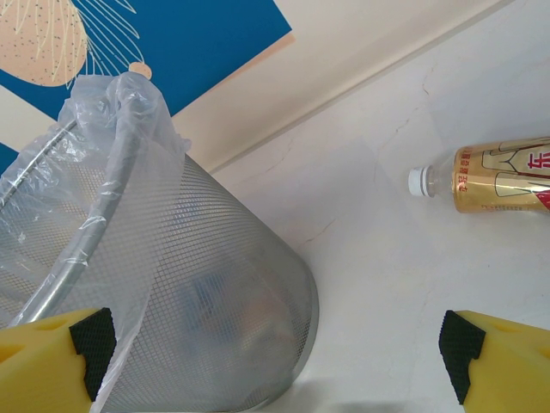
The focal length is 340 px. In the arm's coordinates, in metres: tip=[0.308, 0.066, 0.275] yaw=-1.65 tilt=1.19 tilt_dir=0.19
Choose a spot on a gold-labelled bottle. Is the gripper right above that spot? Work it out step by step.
Gold-labelled bottle: pixel (504, 176)
Where the gripper would land: (464, 412)
Gap right in the image ~ 0.092 m
Gap up in the image ~ 0.159 m
Image right, in the arm's axes = (cos(yaw), sin(yaw)) = (cos(-1.65), sin(-1.65)) = (-0.079, -0.997)
Image up, in the arm's axes = (-sin(yaw), cos(yaw)) = (0.997, -0.079)
Move = gap right * image right + gap up * image up = 0.092 * (-0.079, -0.997) + 0.159 * (0.997, -0.079) = (0.151, -0.104) m
Goal = tip + move = (0.308, 0.066) + (0.151, -0.104) = (0.459, -0.038) m
Distance to move = sqrt(0.151**2 + (-0.104)**2) = 0.183 m
Lined up (within 0.02 m)? 0.183 >= 0.02, so no
